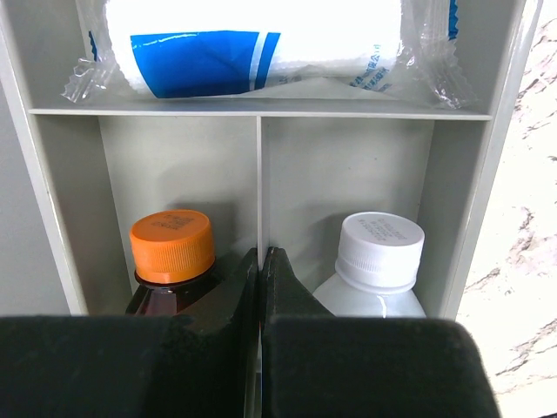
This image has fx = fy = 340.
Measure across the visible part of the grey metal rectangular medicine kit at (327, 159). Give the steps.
Real size ≈ 18.5 cm
Opposite edges: (25, 159), (499, 159)
Size in the image = 499 - 25 = 474 px
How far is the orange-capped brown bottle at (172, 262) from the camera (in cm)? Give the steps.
Real size ≈ 3.4 cm
Opposite edges: (136, 262), (214, 262)
Size in the image = 214 - 136 = 78 px
Distance from the camera = focal length · real size / size in the image = 340 · 3.4 / 78 = 14.8 cm
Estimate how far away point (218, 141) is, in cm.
17.2
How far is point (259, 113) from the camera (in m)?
0.120
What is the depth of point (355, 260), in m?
0.142
